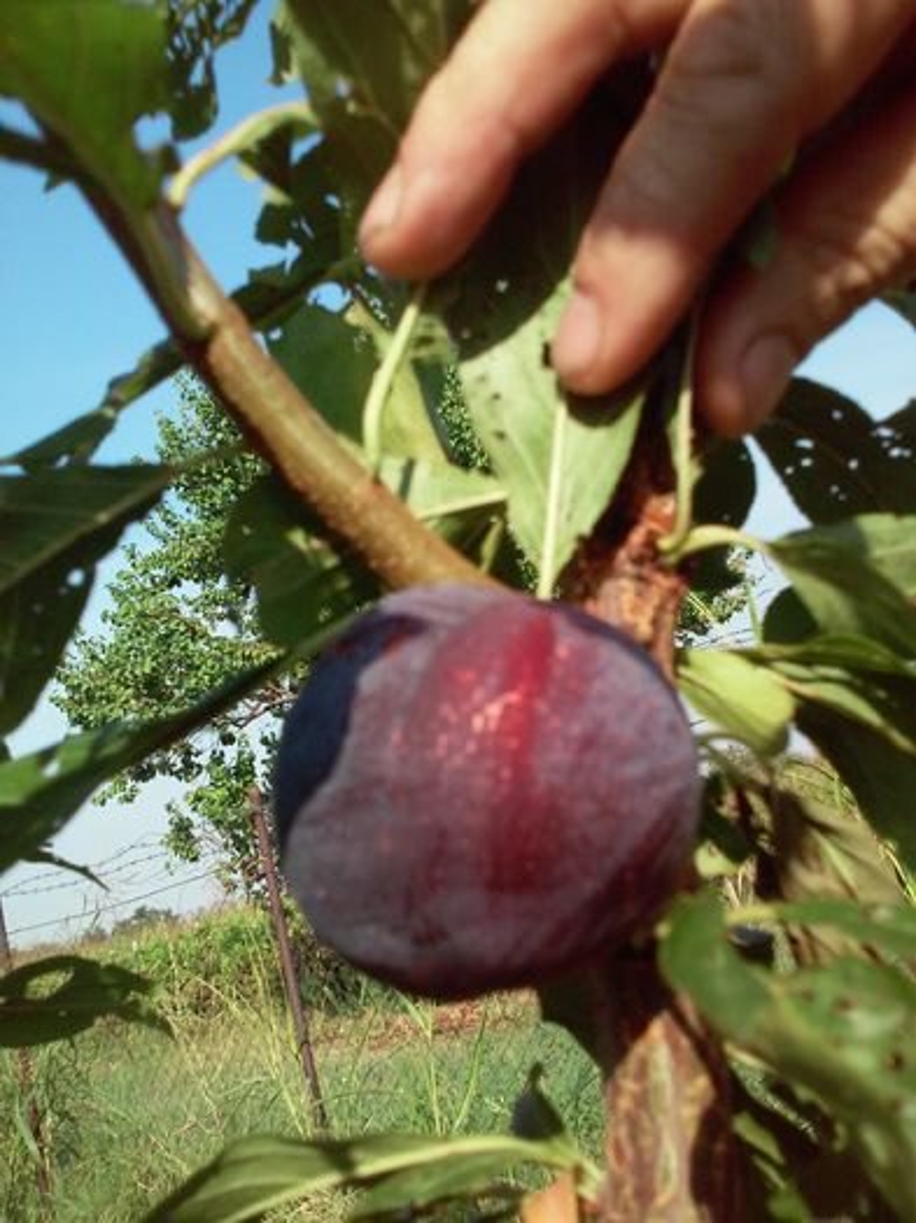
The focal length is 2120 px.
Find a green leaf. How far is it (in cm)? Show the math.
Location: (520, 334)
Edges: (539, 157), (544, 590)
Size in the image = √((544 - 539)² + (590 - 157)²) = 433 px
True size ≈ 6.3 cm
Depth = focal length × true size / size in the image = 2120 × 6.3 / 433 = 30.8 cm
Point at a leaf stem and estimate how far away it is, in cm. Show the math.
Location: (684, 448)
Edges: (674, 550), (695, 313)
Size in the image = √((695 - 674)² + (550 - 313)²) = 238 px
True size ≈ 3.2 cm
Depth = focal length × true size / size in the image = 2120 × 3.2 / 238 = 28.5 cm
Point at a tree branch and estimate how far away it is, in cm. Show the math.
Location: (635, 991)
Edges: (649, 411), (663, 1221)
Size in the image = √((663 - 649)² + (1221 - 411)²) = 810 px
True size ≈ 10.4 cm
Depth = focal length × true size / size in the image = 2120 × 10.4 / 810 = 27.2 cm
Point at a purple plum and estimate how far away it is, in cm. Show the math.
Location: (481, 790)
Edges: (280, 837), (691, 744)
Size in the image = √((691 - 280)² + (837 - 744)²) = 421 px
True size ≈ 5.1 cm
Depth = focal length × true size / size in the image = 2120 × 5.1 / 421 = 25.7 cm
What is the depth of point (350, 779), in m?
0.257
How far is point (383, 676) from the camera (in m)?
0.261
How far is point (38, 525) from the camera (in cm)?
29.3
